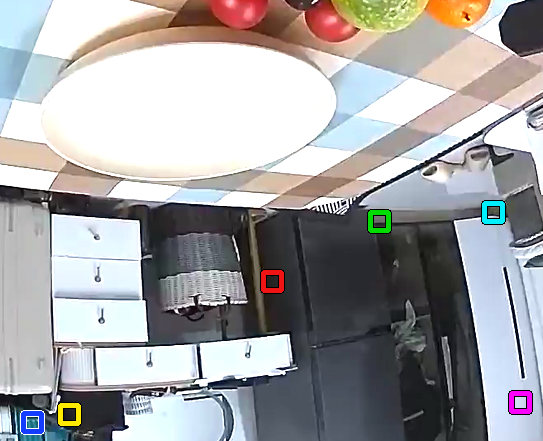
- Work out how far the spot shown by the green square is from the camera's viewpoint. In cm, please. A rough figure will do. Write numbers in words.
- Two hundred eighty-three centimetres.
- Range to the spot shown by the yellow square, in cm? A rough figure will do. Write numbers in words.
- One hundred sixty-seven centimetres.
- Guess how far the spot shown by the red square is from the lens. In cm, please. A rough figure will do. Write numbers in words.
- Two hundred thirty-six centimetres.
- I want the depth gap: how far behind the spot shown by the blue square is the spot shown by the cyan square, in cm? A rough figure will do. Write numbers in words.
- Two hundred five centimetres.
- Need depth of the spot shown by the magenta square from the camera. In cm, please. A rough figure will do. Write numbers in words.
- Three hundred six centimetres.
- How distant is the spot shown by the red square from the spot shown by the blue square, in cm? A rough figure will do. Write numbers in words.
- One hundred twenty-two centimetres.
